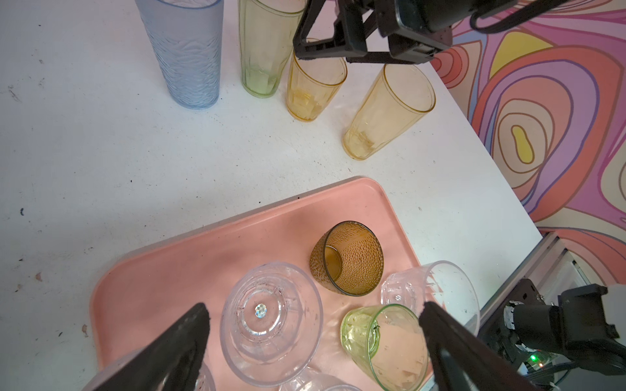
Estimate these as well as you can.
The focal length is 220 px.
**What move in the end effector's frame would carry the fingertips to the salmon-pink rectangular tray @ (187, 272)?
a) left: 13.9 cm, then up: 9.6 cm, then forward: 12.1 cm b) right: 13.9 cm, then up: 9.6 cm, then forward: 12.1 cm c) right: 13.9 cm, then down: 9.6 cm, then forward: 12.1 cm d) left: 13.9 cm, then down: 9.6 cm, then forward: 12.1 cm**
d)

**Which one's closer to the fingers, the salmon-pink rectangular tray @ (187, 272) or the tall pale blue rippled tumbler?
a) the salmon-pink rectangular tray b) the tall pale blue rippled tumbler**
a)

